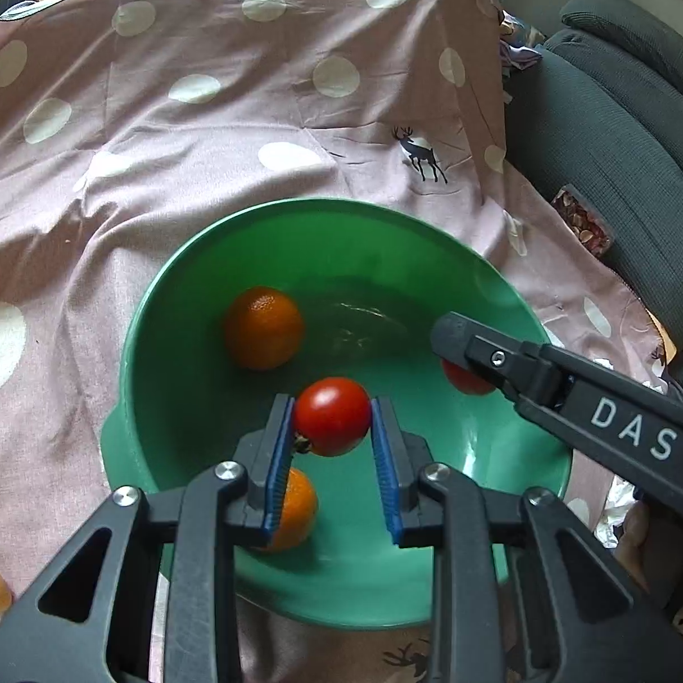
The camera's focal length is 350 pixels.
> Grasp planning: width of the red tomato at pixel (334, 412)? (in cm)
2.5 cm
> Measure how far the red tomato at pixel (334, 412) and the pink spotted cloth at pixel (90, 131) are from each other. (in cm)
39.6 cm
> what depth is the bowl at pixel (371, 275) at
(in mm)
225 mm
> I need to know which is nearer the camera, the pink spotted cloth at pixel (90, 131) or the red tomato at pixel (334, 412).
the red tomato
